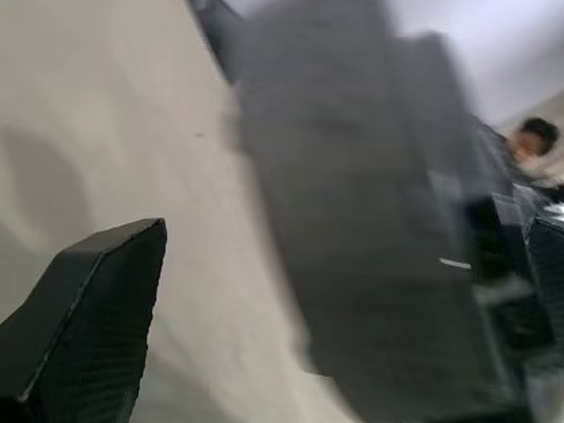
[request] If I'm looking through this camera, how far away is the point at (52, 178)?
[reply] Approx. 24.3 centimeters.
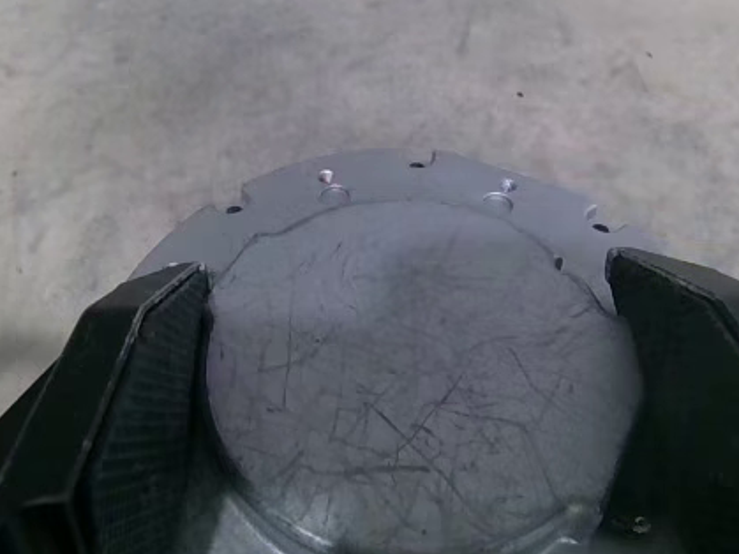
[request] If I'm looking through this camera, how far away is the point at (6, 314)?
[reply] Approx. 12.4 centimeters.
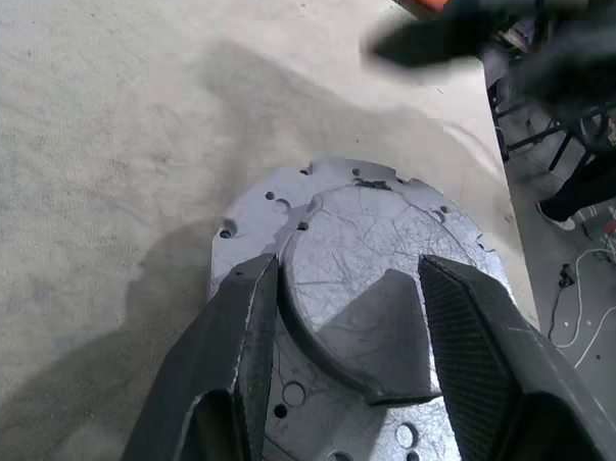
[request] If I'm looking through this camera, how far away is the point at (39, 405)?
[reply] Approx. 9.1 centimeters.
